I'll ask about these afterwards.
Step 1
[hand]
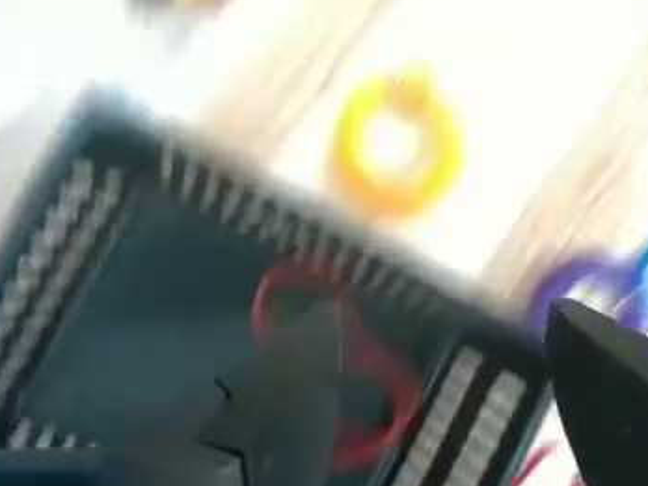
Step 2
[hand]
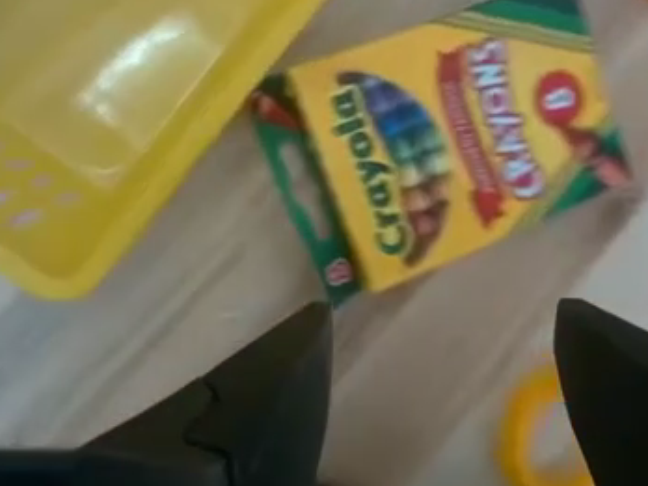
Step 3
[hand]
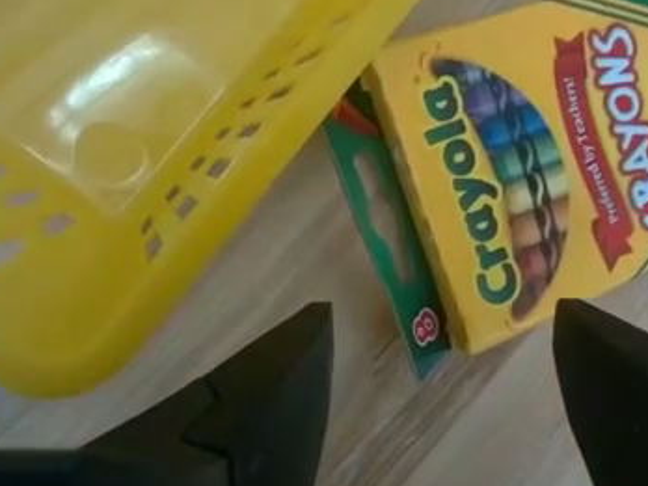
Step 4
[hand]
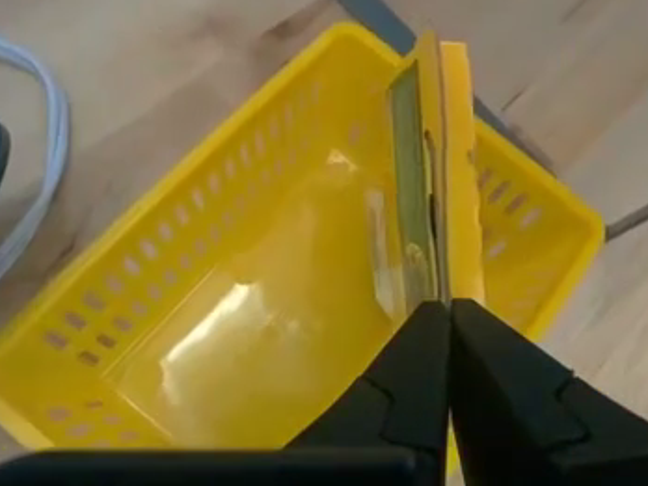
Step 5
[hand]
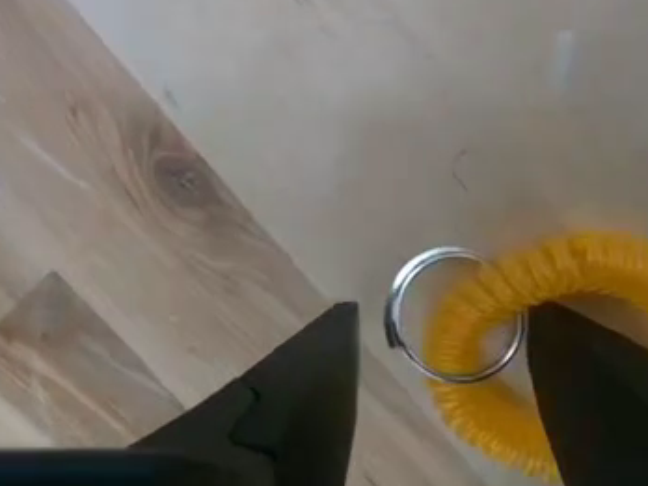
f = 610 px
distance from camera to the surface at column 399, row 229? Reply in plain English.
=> It's about 105 mm away.
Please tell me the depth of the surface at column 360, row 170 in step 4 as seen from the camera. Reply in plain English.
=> Roughly 244 mm.
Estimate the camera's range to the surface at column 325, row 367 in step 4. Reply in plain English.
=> Looks like 220 mm.
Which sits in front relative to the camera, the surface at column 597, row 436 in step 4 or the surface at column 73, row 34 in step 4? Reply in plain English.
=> The surface at column 597, row 436 in step 4, by the look of it.
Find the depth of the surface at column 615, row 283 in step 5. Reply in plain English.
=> Around 91 mm.
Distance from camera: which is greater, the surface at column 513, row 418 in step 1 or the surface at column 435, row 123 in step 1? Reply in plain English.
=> The surface at column 435, row 123 in step 1, I'd say.
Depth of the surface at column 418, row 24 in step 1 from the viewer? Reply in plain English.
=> The surface at column 418, row 24 in step 1 sits about 222 mm away.
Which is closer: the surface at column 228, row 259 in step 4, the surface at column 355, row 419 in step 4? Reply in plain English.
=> It looks like the surface at column 355, row 419 in step 4 is nearer.
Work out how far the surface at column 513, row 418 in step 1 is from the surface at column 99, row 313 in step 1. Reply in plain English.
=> Roughly 137 mm in a straight line.
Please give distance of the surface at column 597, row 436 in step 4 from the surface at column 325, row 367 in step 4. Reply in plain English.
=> ~166 mm
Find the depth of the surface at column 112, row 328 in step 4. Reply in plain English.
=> 205 mm, roughly.
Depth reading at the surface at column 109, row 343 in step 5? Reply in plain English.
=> About 133 mm.
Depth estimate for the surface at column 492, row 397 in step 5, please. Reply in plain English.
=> Estimated at 108 mm.
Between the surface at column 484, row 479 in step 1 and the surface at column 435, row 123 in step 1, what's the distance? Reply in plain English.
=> 126 mm
